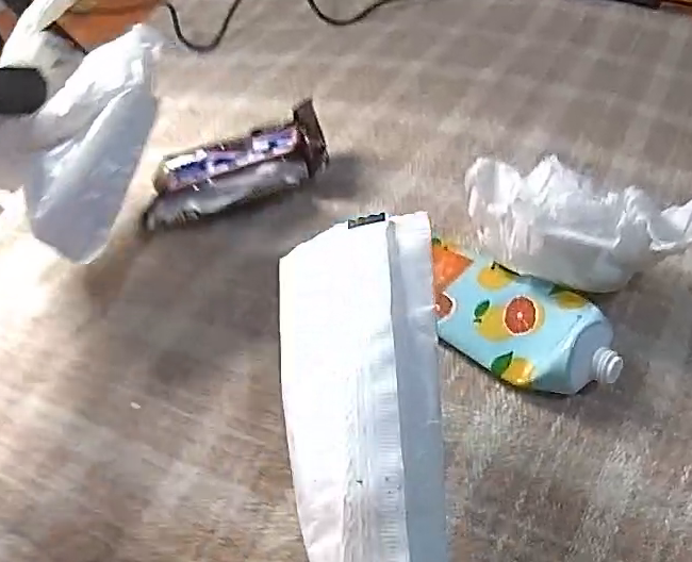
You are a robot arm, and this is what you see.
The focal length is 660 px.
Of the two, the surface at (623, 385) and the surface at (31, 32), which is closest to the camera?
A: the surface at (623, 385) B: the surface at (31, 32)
A
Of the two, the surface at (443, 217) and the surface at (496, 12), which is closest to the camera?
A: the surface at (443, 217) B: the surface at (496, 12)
A
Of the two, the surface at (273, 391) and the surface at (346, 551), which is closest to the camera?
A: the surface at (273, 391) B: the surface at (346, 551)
B
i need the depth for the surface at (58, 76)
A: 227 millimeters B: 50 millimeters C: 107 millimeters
A
